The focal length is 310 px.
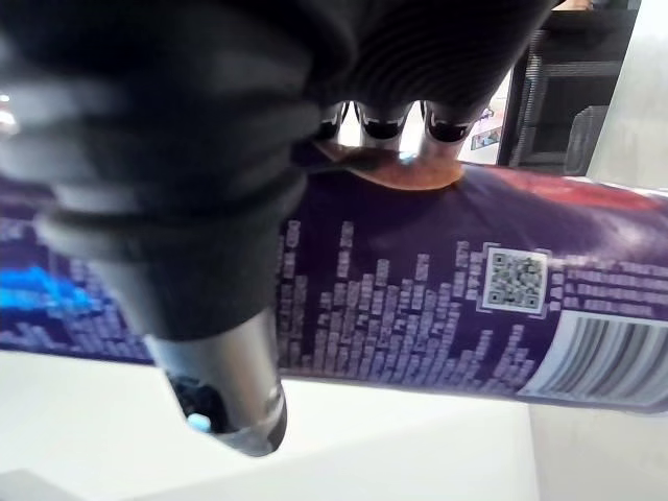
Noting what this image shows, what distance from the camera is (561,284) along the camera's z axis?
9.1 centimetres

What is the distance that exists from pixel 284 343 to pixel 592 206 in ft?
0.346

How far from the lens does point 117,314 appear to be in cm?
9.0

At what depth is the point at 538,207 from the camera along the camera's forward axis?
0.318ft

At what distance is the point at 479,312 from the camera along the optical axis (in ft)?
0.301

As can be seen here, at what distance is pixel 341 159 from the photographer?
99 mm

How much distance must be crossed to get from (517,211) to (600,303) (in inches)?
1.38

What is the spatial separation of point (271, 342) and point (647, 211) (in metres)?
0.124

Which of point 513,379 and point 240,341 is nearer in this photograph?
point 240,341

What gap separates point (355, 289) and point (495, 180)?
2.25 inches

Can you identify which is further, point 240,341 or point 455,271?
point 455,271

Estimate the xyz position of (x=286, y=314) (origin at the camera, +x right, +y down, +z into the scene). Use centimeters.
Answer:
(-1.2, 1.5, 9.4)

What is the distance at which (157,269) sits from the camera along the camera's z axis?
0.055 meters

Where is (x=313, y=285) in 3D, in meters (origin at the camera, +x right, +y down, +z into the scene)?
(-0.003, 0.006, 0.091)

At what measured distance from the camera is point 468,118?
0.290 ft

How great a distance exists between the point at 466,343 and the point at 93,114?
0.100 metres

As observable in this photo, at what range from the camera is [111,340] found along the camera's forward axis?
0.310ft

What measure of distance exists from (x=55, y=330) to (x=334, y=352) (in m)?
0.084

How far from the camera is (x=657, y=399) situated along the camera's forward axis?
0.326 ft

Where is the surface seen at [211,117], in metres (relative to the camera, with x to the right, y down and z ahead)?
(-0.016, -0.021, 0.045)

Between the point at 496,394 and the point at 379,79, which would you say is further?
the point at 496,394
